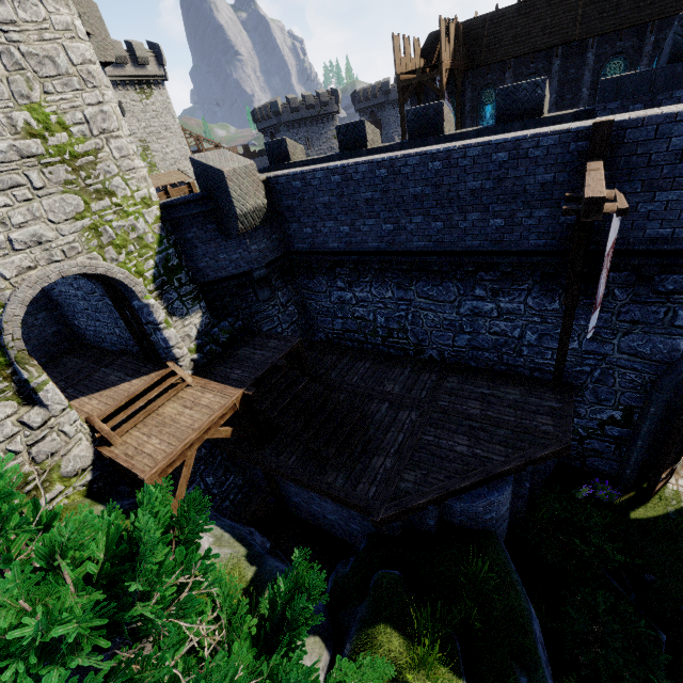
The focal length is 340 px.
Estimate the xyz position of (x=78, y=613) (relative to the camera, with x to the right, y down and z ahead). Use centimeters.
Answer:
(-137, 142, 178)

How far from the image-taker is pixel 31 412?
25.8ft

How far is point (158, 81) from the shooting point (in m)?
39.2

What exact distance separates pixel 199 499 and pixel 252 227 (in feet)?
30.9

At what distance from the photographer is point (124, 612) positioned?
2.08m

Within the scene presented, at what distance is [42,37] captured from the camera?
7.34m

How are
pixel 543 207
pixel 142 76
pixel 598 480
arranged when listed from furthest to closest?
pixel 142 76 > pixel 598 480 > pixel 543 207

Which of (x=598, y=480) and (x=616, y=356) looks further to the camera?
(x=598, y=480)

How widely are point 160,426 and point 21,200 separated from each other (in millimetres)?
6027

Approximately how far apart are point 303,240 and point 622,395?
11052 millimetres

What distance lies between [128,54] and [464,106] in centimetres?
3532

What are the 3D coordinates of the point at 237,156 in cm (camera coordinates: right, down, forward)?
(-318, -565, 1042)

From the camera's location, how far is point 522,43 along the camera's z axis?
24562mm

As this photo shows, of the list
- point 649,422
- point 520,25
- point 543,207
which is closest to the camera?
point 543,207

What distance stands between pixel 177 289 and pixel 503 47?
98.7 ft

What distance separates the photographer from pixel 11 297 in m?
7.41

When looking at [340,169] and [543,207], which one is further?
[340,169]

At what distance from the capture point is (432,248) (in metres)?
9.84

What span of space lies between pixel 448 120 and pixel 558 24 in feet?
69.4

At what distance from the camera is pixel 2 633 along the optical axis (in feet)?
5.06

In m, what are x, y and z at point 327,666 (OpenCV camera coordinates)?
(-0.30, 6.68, 7.02)

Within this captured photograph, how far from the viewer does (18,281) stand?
24.7 feet

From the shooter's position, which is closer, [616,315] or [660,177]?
[660,177]
